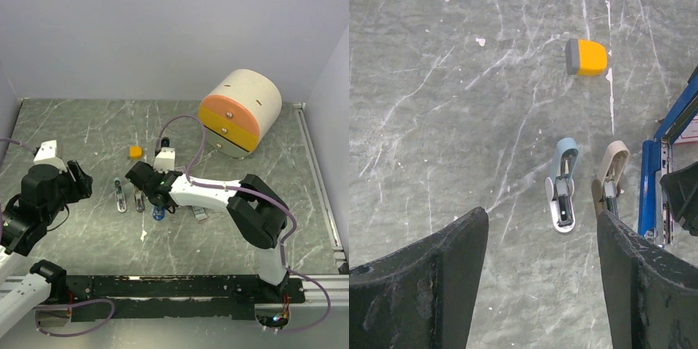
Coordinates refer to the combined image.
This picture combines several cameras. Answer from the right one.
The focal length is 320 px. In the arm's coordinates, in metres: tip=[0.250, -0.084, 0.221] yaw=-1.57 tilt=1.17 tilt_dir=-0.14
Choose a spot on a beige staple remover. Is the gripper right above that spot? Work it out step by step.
Beige staple remover: at (611, 174)
Spot straight below the gripper: (489, 238)
Offset right in the image: about 0.132 m
Offset up in the image: about 0.075 m
Image right, in the arm's axes = (cos(yaw), sin(yaw)) = (cos(-1.57), sin(-1.57)) = (0.001, -1.000)
Image up, in the arm's axes = (-sin(yaw), cos(yaw)) = (1.000, 0.001)
Move = offset right * image right + offset up * image up = 0.132 * (0.001, -1.000) + 0.075 * (1.000, 0.001) = (0.075, -0.132) m
Goal = tip + move = (0.250, -0.084) + (0.075, -0.132) = (0.325, -0.216) m
Length of the move = sqrt(0.075^2 + (-0.132)^2) = 0.152 m
Lined up (within 0.02 m)? 0.152 >= 0.02, so no
